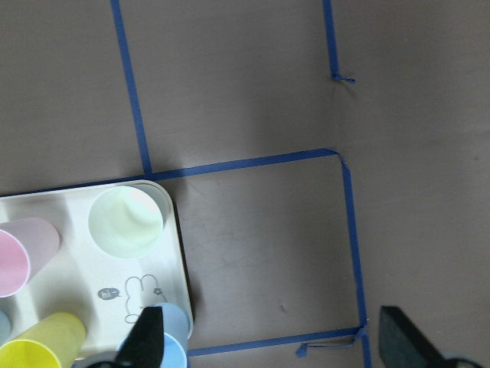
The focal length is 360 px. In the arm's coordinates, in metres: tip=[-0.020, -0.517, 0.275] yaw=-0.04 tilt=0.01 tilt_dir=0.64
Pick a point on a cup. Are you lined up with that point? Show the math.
Cup: at (51, 343)
Where the gripper would land: (256, 208)
Error right in the picture ≈ -0.228 m
Error up in the picture ≈ -0.133 m
Picture right, in the arm's axes = (cos(yaw), sin(yaw)) = (cos(-0.04), sin(-0.04)) = (0.999, -0.040)
Picture up, in the arm's axes = (-sin(yaw), cos(yaw)) = (0.040, 0.999)
Move = error right * picture right + error up * picture up = -0.228 * (0.999, -0.040) + (-0.133) * (0.040, 0.999) = (-0.233, -0.124) m
New position = tip + move = (-0.020, -0.517) + (-0.233, -0.124) = (-0.253, -0.641) m
Length of the move = sqrt((-0.233)^2 + (-0.124)^2) = 0.264 m
Lined up (within 0.02 m)? 0.264 >= 0.02, so no
